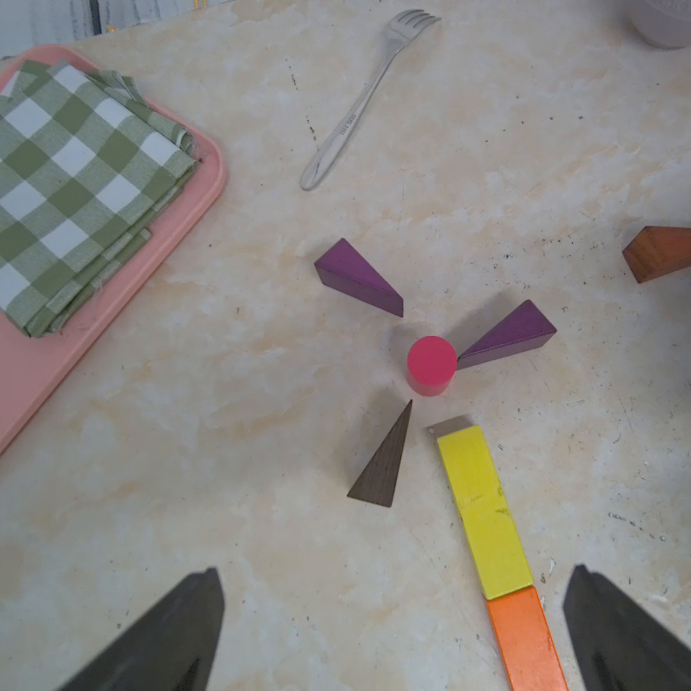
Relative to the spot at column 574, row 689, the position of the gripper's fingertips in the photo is higher.
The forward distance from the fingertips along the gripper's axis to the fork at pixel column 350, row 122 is 11.7 inches.
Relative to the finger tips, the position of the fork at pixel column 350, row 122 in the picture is higher.
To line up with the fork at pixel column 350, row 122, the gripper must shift left.
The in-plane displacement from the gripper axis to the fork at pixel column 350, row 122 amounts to 1.0 inches left and 4.4 inches up.
